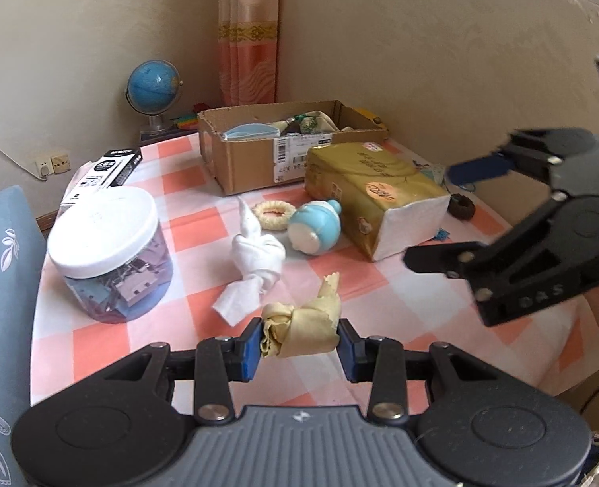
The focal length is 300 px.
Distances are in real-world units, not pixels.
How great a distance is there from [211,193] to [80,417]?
0.320m

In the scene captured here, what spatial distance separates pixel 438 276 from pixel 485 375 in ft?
0.687

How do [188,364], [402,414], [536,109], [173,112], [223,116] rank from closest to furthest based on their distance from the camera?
[402,414] → [188,364] → [536,109] → [223,116] → [173,112]

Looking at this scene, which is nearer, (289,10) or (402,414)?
(402,414)

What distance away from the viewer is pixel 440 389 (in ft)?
0.229

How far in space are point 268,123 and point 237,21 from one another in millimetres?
553

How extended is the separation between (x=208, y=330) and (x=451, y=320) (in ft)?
0.654

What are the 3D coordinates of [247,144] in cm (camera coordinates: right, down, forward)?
(-5.5, -10.5, 30.1)

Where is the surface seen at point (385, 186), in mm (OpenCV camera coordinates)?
(78, -53, 260)

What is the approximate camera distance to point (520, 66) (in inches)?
10.26

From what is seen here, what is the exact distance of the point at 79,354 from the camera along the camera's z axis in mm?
176

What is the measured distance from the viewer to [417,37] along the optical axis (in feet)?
1.291

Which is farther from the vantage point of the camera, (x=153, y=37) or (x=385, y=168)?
(x=153, y=37)

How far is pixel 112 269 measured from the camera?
0.172 m

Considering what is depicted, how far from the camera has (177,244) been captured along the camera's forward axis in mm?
277

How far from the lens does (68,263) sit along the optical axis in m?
0.157

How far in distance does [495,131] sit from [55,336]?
1.881ft

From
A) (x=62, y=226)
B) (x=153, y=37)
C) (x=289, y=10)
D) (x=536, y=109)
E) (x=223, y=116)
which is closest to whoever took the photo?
(x=62, y=226)

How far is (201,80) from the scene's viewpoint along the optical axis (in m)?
1.093

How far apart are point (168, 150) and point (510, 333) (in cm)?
51.7

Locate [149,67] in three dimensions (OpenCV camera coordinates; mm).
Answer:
(-533, -631, 822)

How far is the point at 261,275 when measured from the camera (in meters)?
0.220

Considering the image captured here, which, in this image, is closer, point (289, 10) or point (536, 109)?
point (536, 109)
